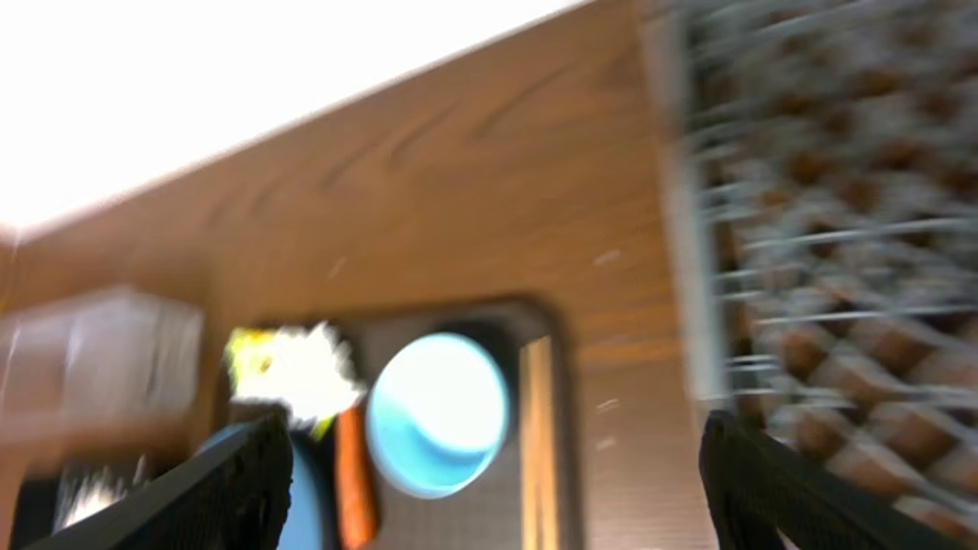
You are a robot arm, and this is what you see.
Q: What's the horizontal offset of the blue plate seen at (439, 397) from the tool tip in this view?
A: left by 1.6 in
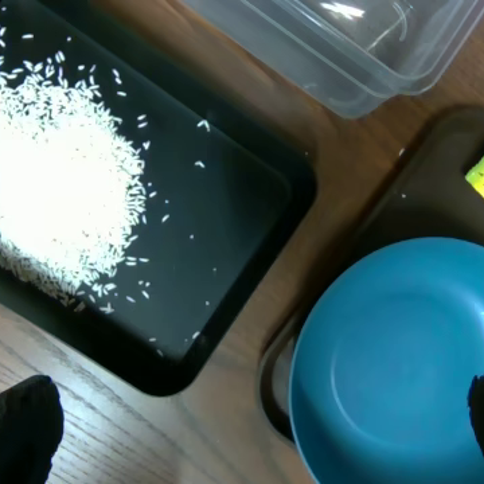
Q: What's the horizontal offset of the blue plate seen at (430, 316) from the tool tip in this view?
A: right by 5.2 in
